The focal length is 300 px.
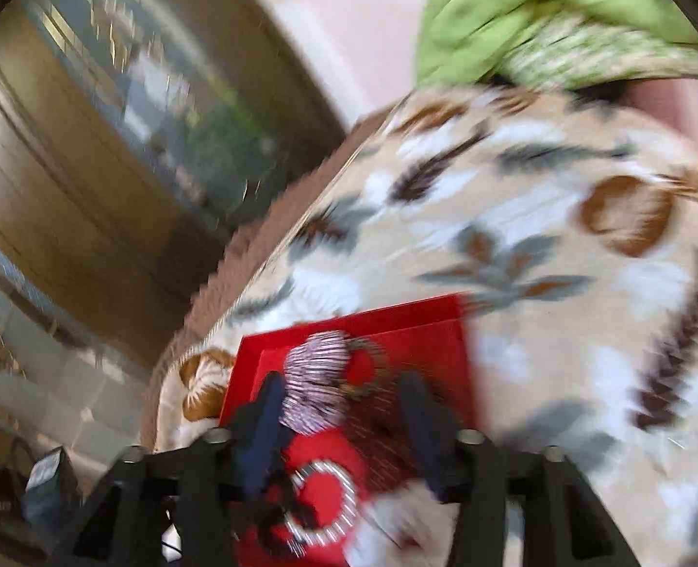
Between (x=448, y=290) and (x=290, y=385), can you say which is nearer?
(x=290, y=385)

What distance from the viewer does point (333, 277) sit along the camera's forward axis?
0.36 meters

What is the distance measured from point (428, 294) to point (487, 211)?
13.3cm

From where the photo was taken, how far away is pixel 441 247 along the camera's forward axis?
0.31 metres

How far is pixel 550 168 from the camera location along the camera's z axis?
282 millimetres

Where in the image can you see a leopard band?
(372, 368)

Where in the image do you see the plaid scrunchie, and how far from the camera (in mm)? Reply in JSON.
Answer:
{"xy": [312, 382], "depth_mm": 237}

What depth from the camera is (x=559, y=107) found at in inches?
12.21

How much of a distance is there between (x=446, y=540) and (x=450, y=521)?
0.01 metres

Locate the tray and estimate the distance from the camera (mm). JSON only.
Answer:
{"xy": [449, 353], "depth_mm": 237}

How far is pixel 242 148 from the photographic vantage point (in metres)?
0.76

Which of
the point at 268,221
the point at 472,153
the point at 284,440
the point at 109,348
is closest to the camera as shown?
the point at 284,440

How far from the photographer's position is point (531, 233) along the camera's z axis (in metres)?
0.27

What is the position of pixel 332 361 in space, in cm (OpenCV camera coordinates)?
(-1.3, 6.5, 24.1)

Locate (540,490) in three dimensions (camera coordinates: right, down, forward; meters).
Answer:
(0.051, 0.053, 0.052)

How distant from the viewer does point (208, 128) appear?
0.67m

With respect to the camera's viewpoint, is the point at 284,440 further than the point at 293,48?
No

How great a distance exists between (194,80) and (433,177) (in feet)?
2.29

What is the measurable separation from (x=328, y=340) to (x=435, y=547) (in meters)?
0.18

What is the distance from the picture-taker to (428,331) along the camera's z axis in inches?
10.20
